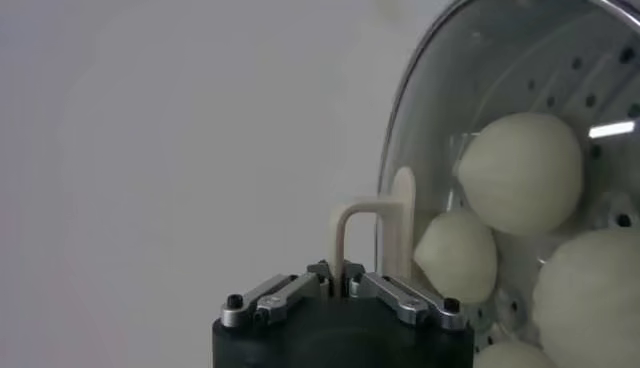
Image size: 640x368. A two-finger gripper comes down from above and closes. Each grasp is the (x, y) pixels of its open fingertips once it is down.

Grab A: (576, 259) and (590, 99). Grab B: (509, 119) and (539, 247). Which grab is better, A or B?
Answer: B

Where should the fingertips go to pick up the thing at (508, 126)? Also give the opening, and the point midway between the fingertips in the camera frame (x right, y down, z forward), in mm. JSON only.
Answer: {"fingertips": [[523, 243], [527, 106]], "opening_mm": 90, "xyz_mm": [134, -7, 215]}

